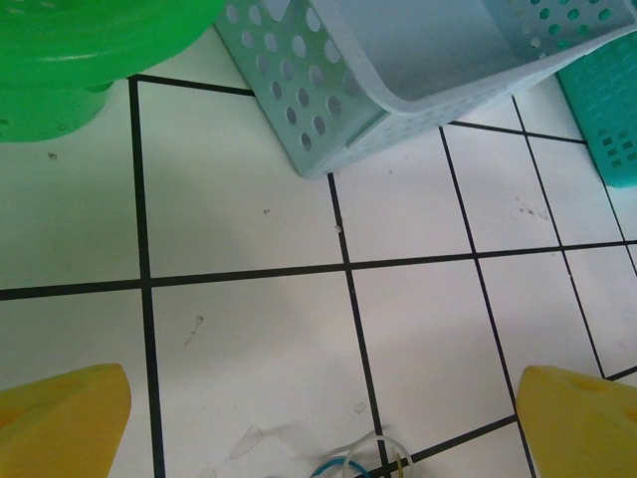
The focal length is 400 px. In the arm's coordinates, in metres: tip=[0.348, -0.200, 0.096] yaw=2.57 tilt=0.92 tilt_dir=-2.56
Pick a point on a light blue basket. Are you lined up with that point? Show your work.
Light blue basket: at (398, 70)
Where the gripper would land if lowered straight down: (224, 385)
Error right in the picture ≈ 0.100 m
Error up in the picture ≈ 0.203 m
Picture right, in the arm's axes = (cos(yaw), sin(yaw)) = (cos(2.57), sin(2.57)) = (-0.841, 0.541)
Picture up, in the arm's axes = (-sin(yaw), cos(yaw)) = (-0.541, -0.841)
Move = error right · picture right + error up · picture up = 0.100 · (-0.841, 0.541) + 0.203 · (-0.541, -0.841) = (-0.194, -0.117) m
Target = tip + move = (0.348, -0.200) + (-0.194, -0.117) = (0.154, -0.317) m
Distance to move = √((-0.194)² + (-0.117)²) = 0.227 m
Lined up (within 0.02 m)? 0.227 ≥ 0.02, so no
